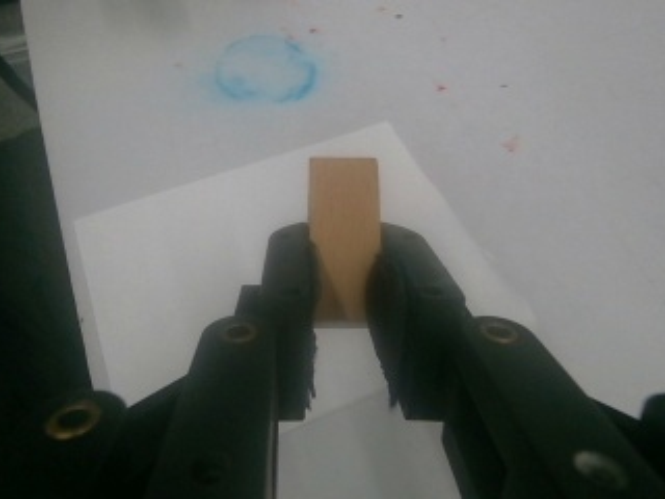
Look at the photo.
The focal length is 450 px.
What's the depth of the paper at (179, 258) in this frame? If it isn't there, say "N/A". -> 17.2 centimeters
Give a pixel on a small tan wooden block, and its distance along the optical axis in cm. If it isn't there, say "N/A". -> (343, 208), 9.8 centimeters
